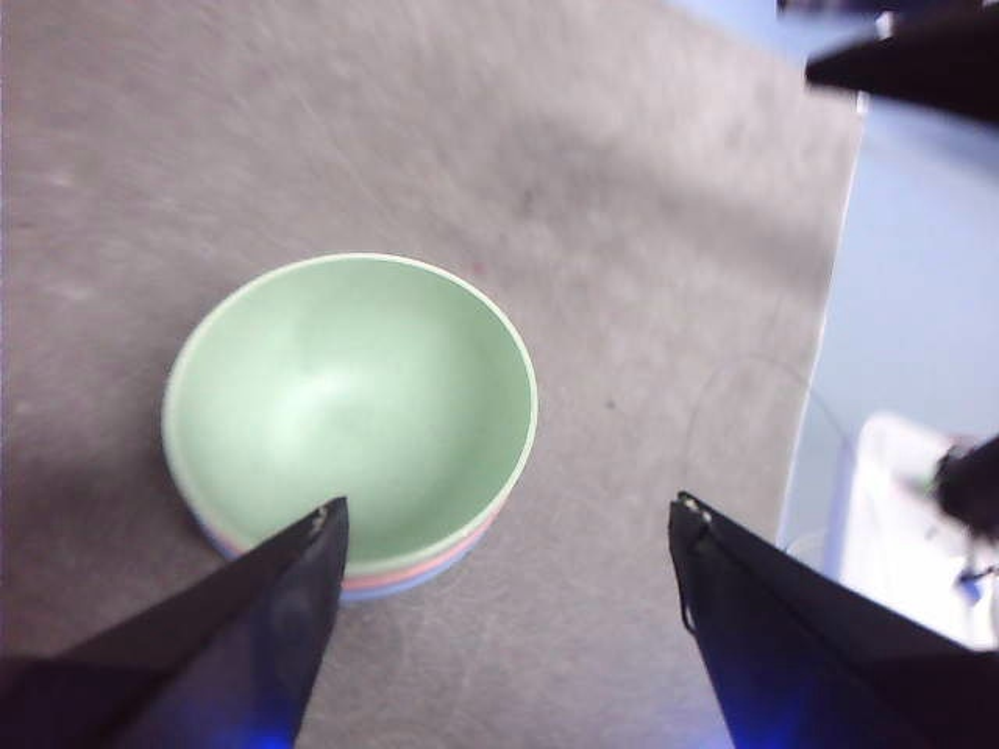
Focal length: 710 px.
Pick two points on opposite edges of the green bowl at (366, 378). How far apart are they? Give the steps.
Physical span ≈ 15.1 cm
Edges: (174, 369), (528, 453)
Span in the image = sqrt((528 - 174)^2 + (453 - 369)^2) = 364 px
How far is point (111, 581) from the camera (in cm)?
34.6
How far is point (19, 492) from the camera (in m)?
0.36
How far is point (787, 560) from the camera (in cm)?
8.7
